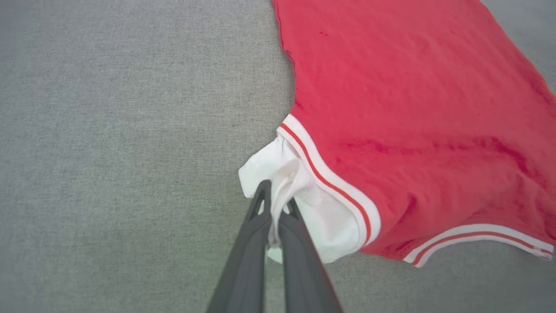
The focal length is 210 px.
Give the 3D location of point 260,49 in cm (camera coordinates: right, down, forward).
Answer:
(-1.6, -9.5, 20.1)

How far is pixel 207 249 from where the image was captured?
0.150 m

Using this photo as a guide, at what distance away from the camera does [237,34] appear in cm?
20.5

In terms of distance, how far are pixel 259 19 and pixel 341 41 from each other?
0.085 m

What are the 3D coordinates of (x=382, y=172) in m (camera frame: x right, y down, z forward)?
(0.081, 0.017, 0.162)

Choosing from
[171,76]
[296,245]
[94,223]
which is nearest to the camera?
[296,245]

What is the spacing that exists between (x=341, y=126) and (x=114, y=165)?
0.182m

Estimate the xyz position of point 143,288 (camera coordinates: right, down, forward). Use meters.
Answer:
(-0.092, 0.096, 0.142)

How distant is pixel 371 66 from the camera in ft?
0.657

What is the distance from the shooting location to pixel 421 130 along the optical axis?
185 mm

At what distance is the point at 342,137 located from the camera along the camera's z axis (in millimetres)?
175

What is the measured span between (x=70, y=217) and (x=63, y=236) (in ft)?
0.046

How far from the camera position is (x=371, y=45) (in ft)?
0.685

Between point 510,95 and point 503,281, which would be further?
point 510,95

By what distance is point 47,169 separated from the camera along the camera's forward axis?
154 mm

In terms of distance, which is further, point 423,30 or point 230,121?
point 423,30

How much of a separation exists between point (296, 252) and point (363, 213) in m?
0.078

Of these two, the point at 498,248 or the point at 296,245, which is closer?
the point at 296,245

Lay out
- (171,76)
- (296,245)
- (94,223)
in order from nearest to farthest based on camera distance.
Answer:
(296,245)
(94,223)
(171,76)

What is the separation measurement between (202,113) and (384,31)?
201 mm

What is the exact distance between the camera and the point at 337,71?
196mm

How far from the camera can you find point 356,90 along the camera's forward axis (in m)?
0.192

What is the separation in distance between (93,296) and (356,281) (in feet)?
0.616
